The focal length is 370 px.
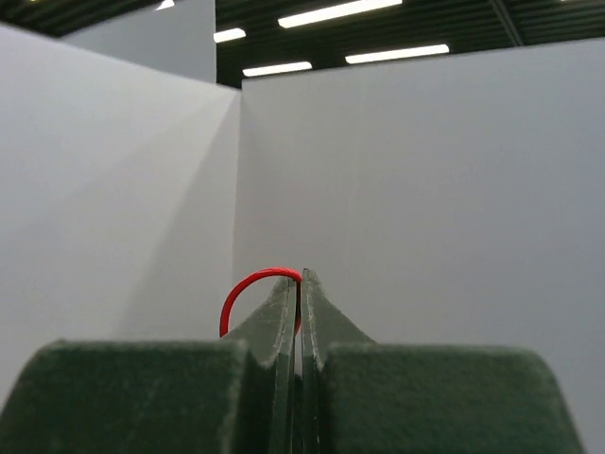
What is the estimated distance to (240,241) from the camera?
3.416 ft

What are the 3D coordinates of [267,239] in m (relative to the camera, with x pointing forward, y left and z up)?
(0.983, 0.094, -0.023)

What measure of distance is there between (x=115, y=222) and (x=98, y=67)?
325 mm

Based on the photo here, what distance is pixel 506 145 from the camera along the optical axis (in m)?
0.66

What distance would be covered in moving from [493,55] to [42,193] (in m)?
0.89

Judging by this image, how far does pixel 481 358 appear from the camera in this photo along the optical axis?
33mm

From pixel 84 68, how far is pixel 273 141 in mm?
432

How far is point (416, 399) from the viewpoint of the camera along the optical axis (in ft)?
0.10

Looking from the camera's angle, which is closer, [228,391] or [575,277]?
[228,391]

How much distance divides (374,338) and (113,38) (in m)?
1.82

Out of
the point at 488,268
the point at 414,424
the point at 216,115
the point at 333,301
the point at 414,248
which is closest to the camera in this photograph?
the point at 414,424

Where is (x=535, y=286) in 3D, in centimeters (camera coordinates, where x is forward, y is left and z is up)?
(63.7, -40.3, -9.5)

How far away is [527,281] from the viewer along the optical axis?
0.64 m

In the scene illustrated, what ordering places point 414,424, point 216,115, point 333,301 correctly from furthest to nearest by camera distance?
point 216,115 > point 333,301 > point 414,424

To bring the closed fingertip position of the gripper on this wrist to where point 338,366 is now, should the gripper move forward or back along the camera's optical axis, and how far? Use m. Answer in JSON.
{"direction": "back", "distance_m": 0.115}

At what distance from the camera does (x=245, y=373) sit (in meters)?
0.04

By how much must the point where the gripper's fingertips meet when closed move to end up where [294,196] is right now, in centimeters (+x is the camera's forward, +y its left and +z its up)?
(77.4, 1.9, 10.6)

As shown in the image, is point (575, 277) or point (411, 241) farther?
point (411, 241)

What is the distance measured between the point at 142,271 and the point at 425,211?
670mm

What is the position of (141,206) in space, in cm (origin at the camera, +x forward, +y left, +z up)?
(86.8, 37.9, 5.7)

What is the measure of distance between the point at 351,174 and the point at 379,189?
0.08 m

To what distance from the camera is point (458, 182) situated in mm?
704

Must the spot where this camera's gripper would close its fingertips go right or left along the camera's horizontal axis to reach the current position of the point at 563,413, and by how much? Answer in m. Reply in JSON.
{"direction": "right", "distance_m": 0.023}

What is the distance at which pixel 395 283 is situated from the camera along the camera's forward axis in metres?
0.78

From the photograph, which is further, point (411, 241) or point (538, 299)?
point (411, 241)

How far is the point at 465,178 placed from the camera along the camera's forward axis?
0.70 metres

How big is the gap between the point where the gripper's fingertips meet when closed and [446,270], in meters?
0.64
